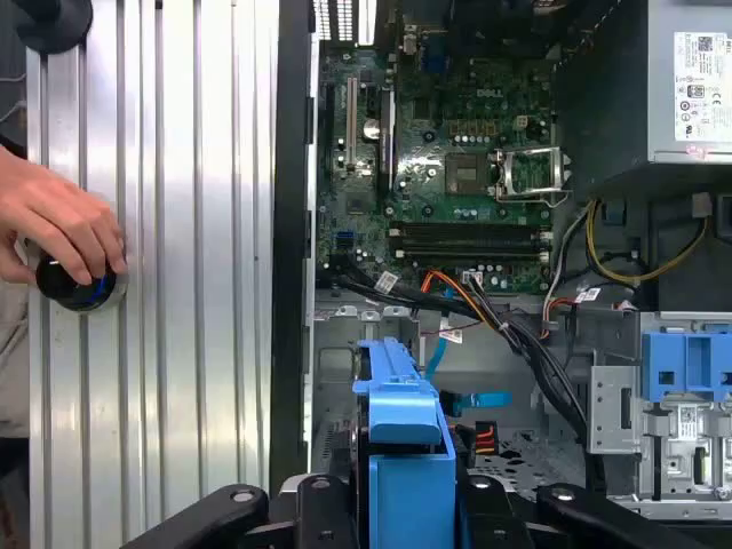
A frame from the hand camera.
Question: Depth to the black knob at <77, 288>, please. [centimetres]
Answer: 42.1 centimetres

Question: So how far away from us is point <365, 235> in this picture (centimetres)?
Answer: 45.6 centimetres

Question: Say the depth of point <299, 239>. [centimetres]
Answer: 29.7 centimetres

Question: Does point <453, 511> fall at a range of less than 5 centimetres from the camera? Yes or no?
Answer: No

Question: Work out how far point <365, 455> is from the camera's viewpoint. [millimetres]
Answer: 118 millimetres

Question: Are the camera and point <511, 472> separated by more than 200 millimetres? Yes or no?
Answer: Yes

